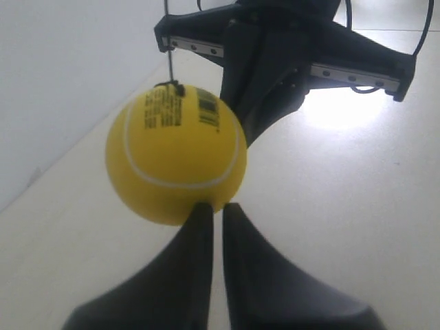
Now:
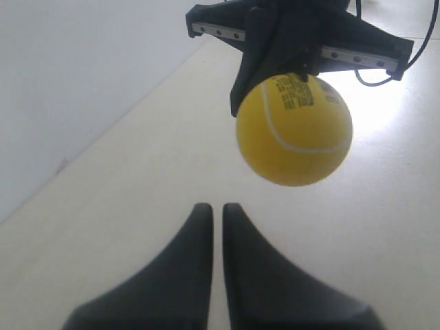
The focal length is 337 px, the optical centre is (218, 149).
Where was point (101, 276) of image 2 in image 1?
[72, 297]
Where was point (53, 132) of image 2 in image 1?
[22, 141]
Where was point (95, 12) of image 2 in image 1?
[65, 12]
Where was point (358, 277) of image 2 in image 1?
[346, 287]
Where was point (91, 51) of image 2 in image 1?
[61, 54]
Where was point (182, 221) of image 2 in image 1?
[161, 233]
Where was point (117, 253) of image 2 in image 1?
[90, 271]
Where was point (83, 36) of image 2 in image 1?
[52, 39]
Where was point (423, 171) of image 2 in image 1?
[411, 169]
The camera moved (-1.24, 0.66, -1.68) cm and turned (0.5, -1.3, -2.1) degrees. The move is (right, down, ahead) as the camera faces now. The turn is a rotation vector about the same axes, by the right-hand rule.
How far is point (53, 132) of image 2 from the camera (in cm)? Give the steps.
Same point in image 1: (22, 141)
Lens distortion: small
Corrected for the turn = (22, 141) rotated by (-0.5, 1.3, 2.1) degrees = (33, 137)
Shift in x = 33 − 53 = -20 px
Pixels from centre = 33 − 218 = -185 px
Depth = (focal length × move right − pixels from centre × move ahead) / shift = (337 × (-1.24) − (-185) × (-1.68)) / (-20) = (-417.88 − 310.8) / (-20) = -728.68 / (-20) = 36.4 cm
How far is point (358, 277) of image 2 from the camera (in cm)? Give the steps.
Same point in image 1: (346, 287)
Lens distortion: small
Corrected for the turn = (346, 287) rotated by (-0.5, 1.3, 2.1) degrees = (350, 296)
Shift in y = 296 − 277 = 19 px
Pixels from centre = 296 − 149 = 147 px
Depth = (focal length × move down − pixels from centre × move ahead) / shift = (337 × 0.66 − 147 × (-1.68)) / 19 = (222.42 − (-246.96)) / 19 = 469.38 / 19 = 24.7 cm
